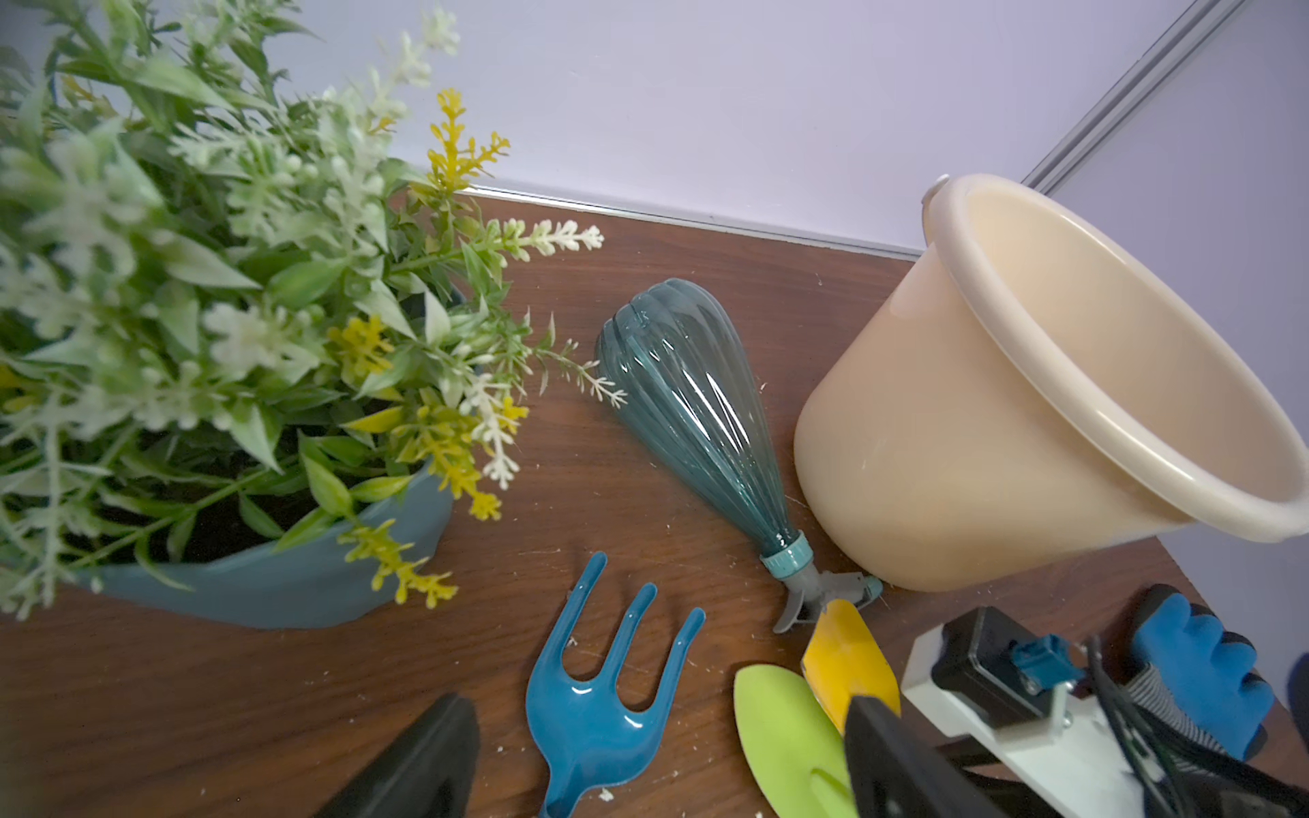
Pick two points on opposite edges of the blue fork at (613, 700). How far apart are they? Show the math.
Physical span ≈ 7.1 cm
Edge pixels: (533, 671), (666, 720)
Apparent span = sqrt((666 - 533)^2 + (720 - 671)^2) = 142 px
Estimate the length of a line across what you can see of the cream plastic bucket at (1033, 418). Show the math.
Physical span ≈ 21.6 cm
Edge pixels: (993, 578), (1162, 283)
Apparent span = sqrt((1162 - 993)^2 + (578 - 283)^2) = 340 px
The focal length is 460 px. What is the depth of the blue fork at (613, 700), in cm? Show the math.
Distance = focal length * physical span / apparent span = 460 * 7.1 / 142 = 23.0 cm
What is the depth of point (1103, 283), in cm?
30.8
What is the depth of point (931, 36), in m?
0.431
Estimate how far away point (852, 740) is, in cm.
8.8
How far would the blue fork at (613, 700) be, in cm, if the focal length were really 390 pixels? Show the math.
Distance = focal length * physical span / apparent span = 390 * 7.1 / 142 = 19.5 cm
